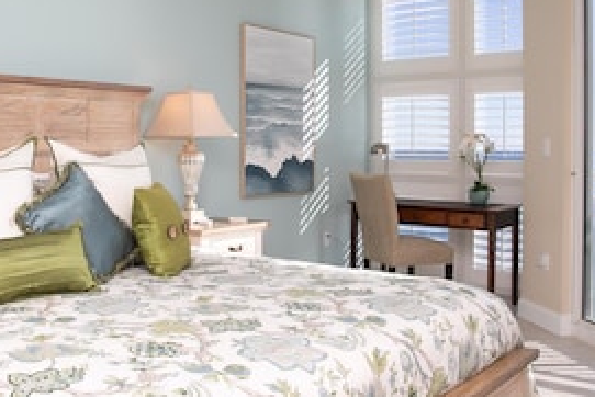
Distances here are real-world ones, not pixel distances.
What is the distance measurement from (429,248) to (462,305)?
2802 millimetres

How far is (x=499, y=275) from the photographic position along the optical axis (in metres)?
5.82

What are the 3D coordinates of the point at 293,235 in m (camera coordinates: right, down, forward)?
(-0.06, 0.27, 5.33)

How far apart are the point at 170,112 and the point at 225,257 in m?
1.11

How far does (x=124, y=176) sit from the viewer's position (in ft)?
9.46

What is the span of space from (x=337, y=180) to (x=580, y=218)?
1.83 meters

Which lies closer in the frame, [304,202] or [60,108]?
[60,108]

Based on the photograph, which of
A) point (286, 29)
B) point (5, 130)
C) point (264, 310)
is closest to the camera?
point (264, 310)

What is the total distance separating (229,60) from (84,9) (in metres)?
1.28

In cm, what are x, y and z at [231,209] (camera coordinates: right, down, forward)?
(-47, 7, 475)

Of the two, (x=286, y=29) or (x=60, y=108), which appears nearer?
(x=60, y=108)

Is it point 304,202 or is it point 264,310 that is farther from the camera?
point 304,202

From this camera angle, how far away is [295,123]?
532cm

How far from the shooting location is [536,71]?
508 cm

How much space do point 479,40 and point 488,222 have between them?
156cm

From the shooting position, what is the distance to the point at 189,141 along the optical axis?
4.10 meters

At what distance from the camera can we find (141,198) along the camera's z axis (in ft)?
8.91

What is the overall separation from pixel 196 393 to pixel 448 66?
501cm

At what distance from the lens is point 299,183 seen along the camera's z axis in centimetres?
537

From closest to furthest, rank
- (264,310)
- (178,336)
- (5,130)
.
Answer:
(178,336), (264,310), (5,130)

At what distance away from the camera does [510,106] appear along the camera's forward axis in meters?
5.75

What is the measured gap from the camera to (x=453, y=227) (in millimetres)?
5395

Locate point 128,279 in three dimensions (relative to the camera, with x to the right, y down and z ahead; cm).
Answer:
(-64, 31, 257)
